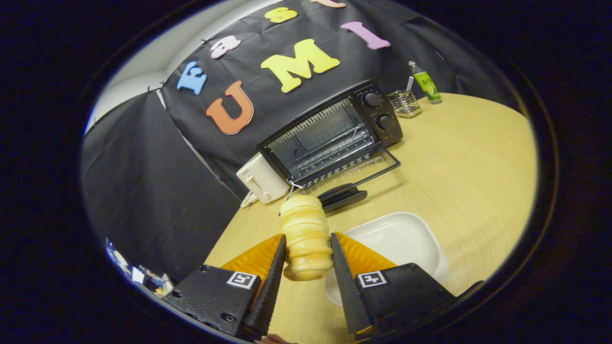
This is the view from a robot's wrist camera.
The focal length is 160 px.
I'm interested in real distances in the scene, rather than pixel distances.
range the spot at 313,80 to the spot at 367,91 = 19.5 in.
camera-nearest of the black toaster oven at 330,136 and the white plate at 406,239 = The white plate.
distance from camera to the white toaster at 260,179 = 17.6 in.
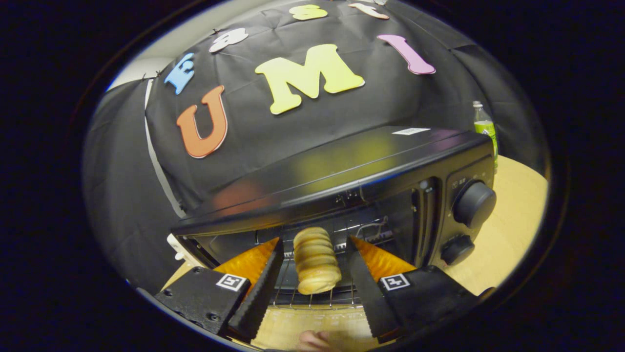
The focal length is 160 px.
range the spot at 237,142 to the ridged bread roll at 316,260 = 20.4 in.
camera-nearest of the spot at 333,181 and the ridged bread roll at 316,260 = The spot at 333,181.
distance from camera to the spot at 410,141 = 3.8 in.
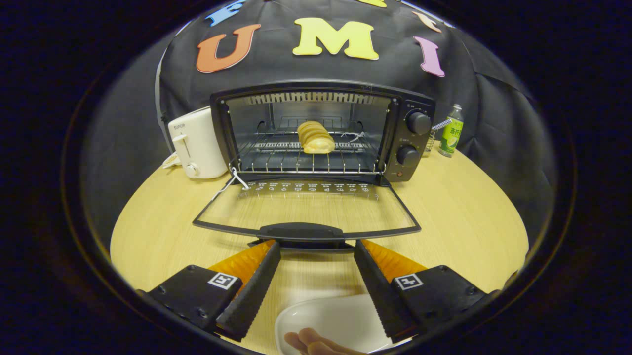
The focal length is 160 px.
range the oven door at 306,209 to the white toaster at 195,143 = 9.4 in.
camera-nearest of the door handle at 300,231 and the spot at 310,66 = The door handle at 300,231.
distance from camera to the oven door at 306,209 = 9.0 in.
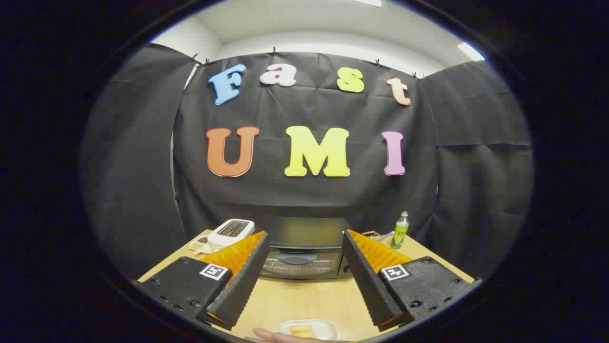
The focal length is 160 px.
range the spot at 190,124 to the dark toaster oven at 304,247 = 39.0 in.
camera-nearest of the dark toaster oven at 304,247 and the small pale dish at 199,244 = The dark toaster oven.
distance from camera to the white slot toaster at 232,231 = 18.1 in.
